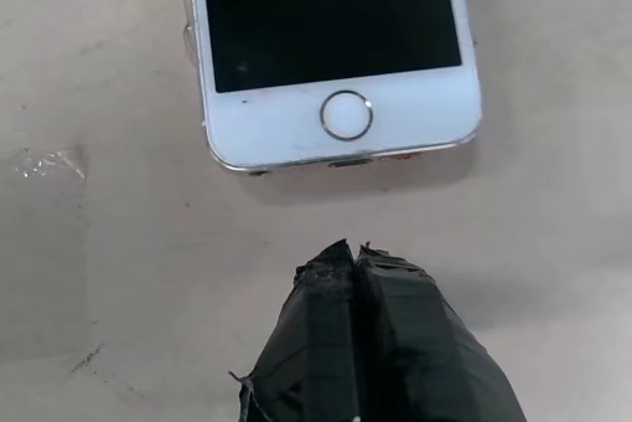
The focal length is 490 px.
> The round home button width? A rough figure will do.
~1 cm
